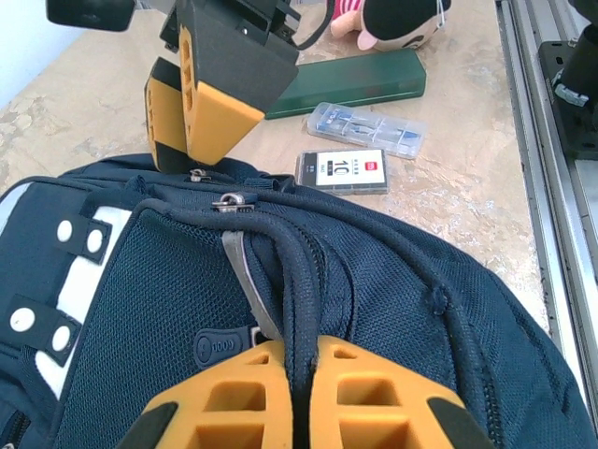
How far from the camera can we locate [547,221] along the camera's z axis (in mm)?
316

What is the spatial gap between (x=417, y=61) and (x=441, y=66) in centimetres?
4.9

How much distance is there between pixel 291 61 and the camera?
0.195 meters

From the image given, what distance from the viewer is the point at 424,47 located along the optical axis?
0.494m

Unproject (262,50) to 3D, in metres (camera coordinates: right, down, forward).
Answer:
(-0.017, -0.086, 0.182)

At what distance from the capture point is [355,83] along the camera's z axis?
425 millimetres

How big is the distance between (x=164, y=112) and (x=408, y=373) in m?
0.222

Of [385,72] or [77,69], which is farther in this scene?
[77,69]

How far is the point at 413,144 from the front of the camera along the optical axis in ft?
1.213

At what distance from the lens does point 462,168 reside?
359 mm

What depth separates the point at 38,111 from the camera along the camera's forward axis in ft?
1.732

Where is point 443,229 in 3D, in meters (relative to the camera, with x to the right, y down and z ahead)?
(0.131, 0.007, 0.322)

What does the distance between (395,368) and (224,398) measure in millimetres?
34

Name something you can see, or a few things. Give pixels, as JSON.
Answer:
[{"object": "student bag", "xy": [430, 318]}]

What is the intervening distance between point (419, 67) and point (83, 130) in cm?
43.8

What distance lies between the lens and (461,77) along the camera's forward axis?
44.5cm

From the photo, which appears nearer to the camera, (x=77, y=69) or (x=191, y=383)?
(x=191, y=383)
